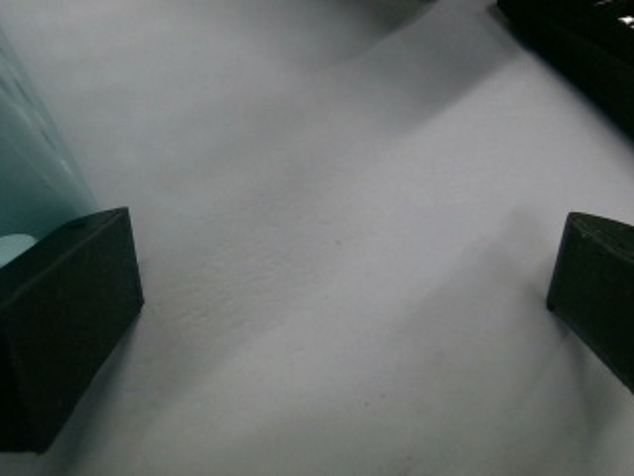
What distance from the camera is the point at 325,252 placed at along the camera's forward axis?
0.332 feet

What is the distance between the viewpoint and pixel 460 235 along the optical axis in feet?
0.341

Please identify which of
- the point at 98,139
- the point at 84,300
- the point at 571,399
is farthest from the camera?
the point at 98,139

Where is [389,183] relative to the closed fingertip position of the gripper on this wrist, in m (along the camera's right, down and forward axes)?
(0.014, -0.009, 0.002)

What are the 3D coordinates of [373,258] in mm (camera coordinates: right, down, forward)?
(13, 5, 101)

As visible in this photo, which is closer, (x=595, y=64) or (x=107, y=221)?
(x=107, y=221)

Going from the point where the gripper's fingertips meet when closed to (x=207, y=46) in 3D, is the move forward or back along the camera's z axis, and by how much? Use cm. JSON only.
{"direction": "forward", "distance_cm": 2.0}

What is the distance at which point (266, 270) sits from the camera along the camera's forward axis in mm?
99

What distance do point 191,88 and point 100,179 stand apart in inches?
1.41

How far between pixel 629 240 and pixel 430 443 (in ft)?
0.171

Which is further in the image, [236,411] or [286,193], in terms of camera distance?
[286,193]

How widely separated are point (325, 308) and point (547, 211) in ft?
0.201

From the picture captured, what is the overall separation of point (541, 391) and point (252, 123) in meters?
0.094

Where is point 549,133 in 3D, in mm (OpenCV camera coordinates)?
(64, -29, 118)

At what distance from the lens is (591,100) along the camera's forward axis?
12.3 centimetres

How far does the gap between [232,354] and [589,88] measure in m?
0.123

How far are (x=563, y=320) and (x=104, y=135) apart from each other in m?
0.120

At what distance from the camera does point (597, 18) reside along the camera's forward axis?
0.383 feet

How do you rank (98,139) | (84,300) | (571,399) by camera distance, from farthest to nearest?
1. (98,139)
2. (571,399)
3. (84,300)

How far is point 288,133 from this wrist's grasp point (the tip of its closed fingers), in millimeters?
27

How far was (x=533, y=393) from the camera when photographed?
0.089 meters

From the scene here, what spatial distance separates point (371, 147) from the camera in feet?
0.374

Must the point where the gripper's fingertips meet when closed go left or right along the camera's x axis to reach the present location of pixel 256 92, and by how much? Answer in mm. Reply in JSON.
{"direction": "left", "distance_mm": 22}

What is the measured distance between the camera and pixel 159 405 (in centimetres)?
8.7

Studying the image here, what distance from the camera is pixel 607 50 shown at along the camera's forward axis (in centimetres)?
11.6

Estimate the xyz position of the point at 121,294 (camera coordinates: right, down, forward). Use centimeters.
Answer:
(-3.6, 1.1, 8.0)

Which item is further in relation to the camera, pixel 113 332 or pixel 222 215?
pixel 222 215
